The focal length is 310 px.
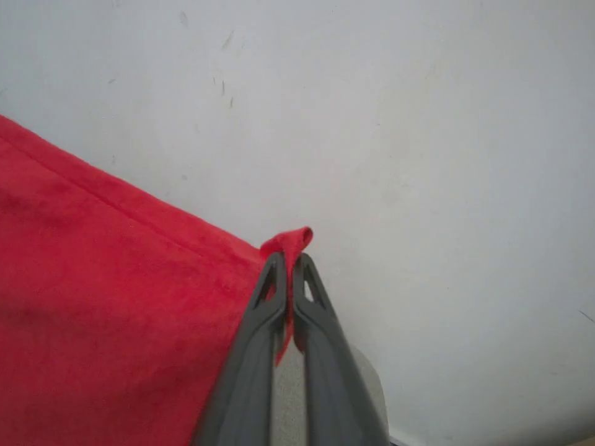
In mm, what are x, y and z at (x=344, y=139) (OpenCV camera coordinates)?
(65, -116, 424)

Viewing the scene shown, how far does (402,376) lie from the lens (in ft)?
2.15

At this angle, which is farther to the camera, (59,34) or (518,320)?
(518,320)

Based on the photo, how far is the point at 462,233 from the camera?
46.4 centimetres

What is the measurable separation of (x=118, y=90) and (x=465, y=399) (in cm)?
89.4

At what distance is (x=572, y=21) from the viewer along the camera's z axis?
0.32 metres

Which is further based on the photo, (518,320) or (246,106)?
(518,320)

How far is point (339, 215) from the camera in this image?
48.8cm

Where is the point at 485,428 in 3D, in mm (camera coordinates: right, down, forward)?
(445, 489, 717)

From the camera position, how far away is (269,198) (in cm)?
49.7

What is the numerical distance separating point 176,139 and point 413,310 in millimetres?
501

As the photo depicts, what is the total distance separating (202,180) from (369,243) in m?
0.29

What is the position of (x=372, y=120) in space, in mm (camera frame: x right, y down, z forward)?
(99, -135, 405)

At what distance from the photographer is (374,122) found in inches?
15.98

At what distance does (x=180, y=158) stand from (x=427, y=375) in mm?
644

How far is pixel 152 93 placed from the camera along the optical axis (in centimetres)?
44.3

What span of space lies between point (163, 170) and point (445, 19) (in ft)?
1.48

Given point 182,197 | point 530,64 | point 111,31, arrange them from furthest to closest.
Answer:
point 182,197 > point 111,31 > point 530,64

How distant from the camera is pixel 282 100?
0.41 m

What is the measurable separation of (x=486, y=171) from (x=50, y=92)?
2.223 feet

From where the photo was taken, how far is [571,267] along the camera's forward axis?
46.1 centimetres

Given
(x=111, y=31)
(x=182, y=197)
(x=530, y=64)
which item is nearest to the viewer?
(x=530, y=64)
